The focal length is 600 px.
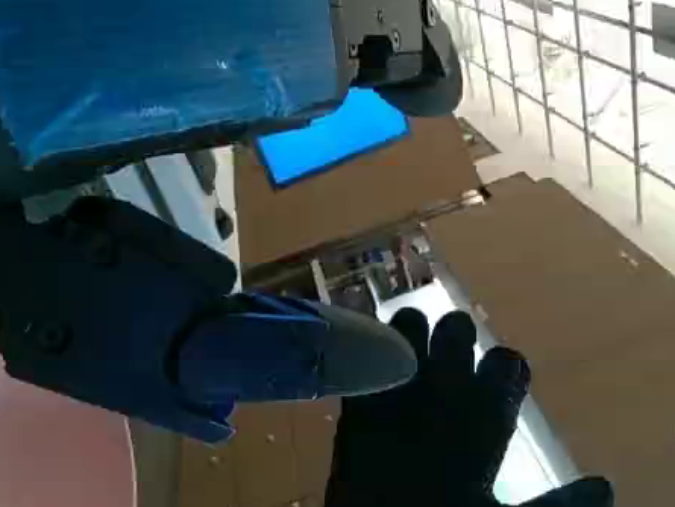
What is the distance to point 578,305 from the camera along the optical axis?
2.62 meters

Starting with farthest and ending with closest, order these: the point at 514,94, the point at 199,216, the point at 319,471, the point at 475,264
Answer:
the point at 514,94 > the point at 475,264 > the point at 319,471 > the point at 199,216

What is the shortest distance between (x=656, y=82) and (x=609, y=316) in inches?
50.35

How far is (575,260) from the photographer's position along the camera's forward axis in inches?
112.19

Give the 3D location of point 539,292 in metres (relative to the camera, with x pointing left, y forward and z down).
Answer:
(-0.935, 2.754, 0.178)

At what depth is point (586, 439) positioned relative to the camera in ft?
6.97

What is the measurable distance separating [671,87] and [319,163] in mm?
2357

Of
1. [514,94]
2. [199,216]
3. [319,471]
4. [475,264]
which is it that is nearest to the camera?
[199,216]

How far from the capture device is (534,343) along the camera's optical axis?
99.53 inches

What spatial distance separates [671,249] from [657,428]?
139.4 cm

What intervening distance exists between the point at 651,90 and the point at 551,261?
1.11m

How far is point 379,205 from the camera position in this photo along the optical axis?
12.449 feet

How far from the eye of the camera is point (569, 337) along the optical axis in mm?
2494

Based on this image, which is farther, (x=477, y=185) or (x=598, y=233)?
(x=477, y=185)

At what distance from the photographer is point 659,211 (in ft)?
10.94

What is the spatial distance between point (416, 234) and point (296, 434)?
1.55 meters

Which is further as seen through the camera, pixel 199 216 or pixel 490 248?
pixel 490 248

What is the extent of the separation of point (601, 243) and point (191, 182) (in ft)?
7.74

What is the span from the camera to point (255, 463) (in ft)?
7.82

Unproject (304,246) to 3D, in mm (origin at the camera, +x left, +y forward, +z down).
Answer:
(203, 3667, -45)

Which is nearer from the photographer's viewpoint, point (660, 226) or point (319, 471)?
point (319, 471)

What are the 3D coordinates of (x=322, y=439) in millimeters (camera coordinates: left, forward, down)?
(60, 2418, 738)

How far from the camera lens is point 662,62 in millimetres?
2869
